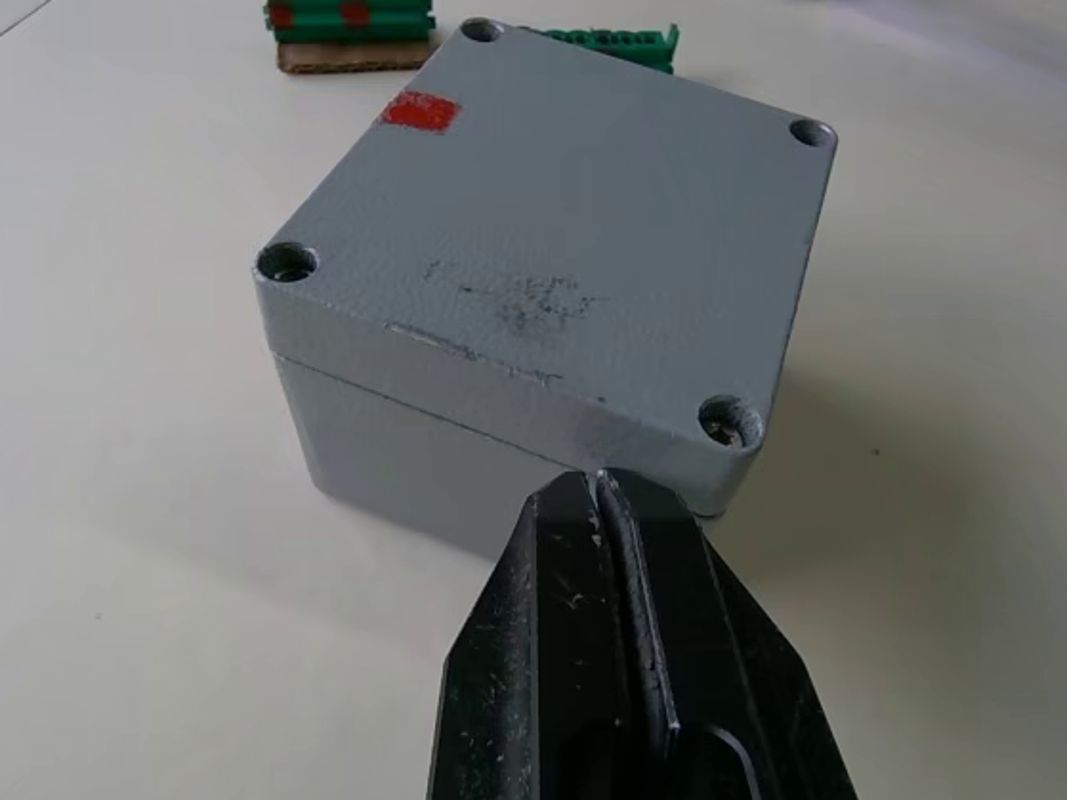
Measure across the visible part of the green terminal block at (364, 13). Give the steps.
Actual size ≈ 4.7 cm
Edges: (266, 13), (430, 13)
Size in the image = 430 - 266 = 164 px
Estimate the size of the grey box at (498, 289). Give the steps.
Actual size ≈ 7.2 cm
Edges: (286, 224), (777, 375)
Size in the image = sqrt((777 - 286)^2 + (375 - 224)^2) = 514 px
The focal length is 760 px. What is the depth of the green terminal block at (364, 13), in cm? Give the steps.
Distance = focal length * actual size / size in the image = 760 * 4.7 / 164 = 21.8 cm
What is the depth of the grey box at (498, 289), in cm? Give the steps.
Distance = focal length * actual size / size in the image = 760 * 7.2 / 514 = 10.6 cm
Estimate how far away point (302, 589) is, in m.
0.135
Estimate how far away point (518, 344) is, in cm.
10.0
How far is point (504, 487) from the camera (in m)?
0.118
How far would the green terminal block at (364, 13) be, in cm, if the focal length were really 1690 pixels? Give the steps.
Distance = focal length * actual size / size in the image = 1690 * 4.7 / 164 = 48.4 cm
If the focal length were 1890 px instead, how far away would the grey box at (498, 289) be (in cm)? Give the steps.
Distance = focal length * actual size / size in the image = 1890 * 7.2 / 514 = 26.5 cm
